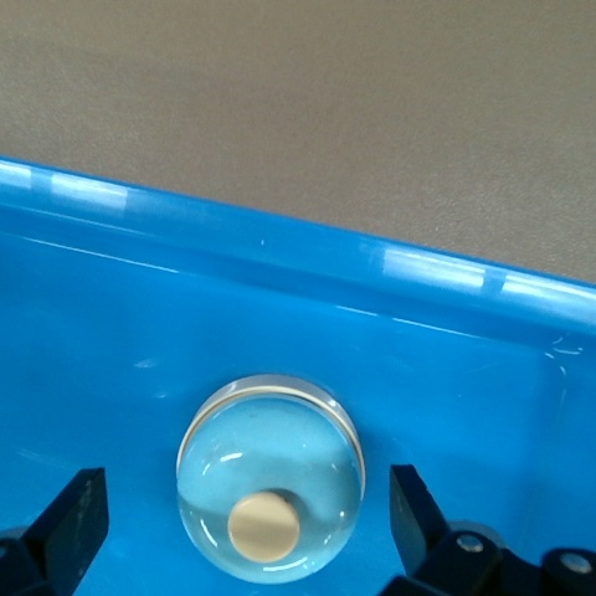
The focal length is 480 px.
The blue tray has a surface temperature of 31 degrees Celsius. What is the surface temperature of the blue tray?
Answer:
The surface temperature of the blue tray is 31 degrees Celsius.
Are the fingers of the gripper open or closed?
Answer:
They are open.
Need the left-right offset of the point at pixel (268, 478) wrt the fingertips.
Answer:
0.3 inches right
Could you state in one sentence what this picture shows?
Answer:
The picture shows a clear, round, lid-like object with a beige knob in a blue tray, positioned between the black fingers of a gripper.
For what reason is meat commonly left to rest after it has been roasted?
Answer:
Meat is rested so that it retains more of its juices when it is carved.
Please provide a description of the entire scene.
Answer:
A glossy blue plastic tray rests on a plain brownish-grey surface. Inside it is a round, clear, lid-like object with a silvery rim and a beige knob. Two black gripper fingers are visible at the lower left and lower right edges of the photo.
